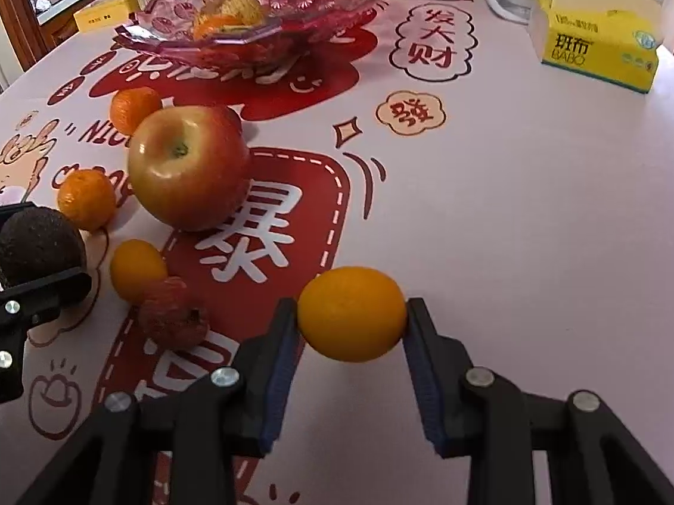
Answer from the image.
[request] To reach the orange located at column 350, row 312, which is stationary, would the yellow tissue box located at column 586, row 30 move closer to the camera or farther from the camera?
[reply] closer
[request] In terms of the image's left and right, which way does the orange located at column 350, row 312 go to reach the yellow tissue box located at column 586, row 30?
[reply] right
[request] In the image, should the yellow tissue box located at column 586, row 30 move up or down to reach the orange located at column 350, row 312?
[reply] down
